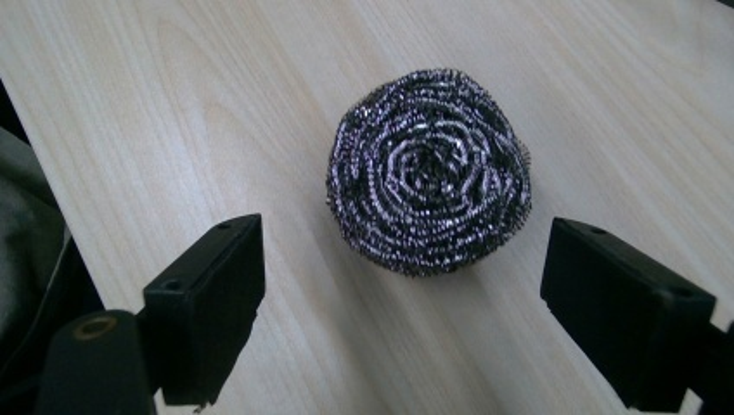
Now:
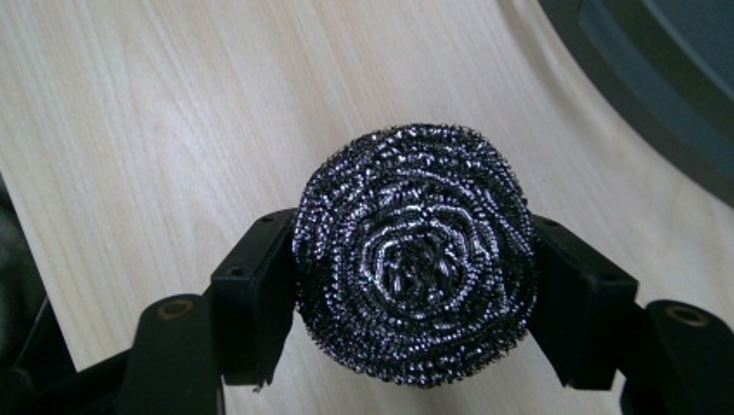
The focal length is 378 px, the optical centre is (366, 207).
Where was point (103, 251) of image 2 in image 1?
[112, 148]
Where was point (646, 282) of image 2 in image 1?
[686, 105]
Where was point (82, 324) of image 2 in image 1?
[94, 224]
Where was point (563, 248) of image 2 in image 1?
on the gripper
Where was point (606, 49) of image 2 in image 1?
out of view
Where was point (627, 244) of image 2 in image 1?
[658, 71]
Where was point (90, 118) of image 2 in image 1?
[93, 22]
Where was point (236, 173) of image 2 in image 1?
[243, 55]
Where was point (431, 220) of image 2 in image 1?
moved
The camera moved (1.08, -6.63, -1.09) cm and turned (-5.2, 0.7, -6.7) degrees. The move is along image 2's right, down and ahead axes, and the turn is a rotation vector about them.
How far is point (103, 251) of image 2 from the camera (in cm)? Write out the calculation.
Match in image 1: (112, 148)
Lens distortion: small
With the camera's turn undone = (112, 148) rotated by (5.2, -0.7, 6.7) degrees = (110, 81)
Shift in y = 81 − 251 = -170 px
Pixels from centre = 81 − 207 = -126 px
Depth = (focal length × move down − pixels from centre × move ahead) / shift = (378 × (-6.63) − (-126) × (-1.09)) / (-170) = (-2506.14 − 137.34) / (-170) = -2643.48 / (-170) = 15.5 cm
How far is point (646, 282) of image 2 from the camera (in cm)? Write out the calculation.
Match in image 1: (686, 105)
Lens distortion: small
With the camera's turn undone = (686, 105) rotated by (5.2, -0.7, 6.7) degrees = (698, 107)
Shift in y = 107 − 282 = -175 px
Pixels from centre = 107 − 207 = -100 px
Depth = (focal length × move down − pixels from centre × move ahead) / shift = (378 × (-6.63) − (-100) × (-1.09)) / (-175) = (-2506.14 − 109) / (-175) = -2615.14 / (-175) = 14.9 cm
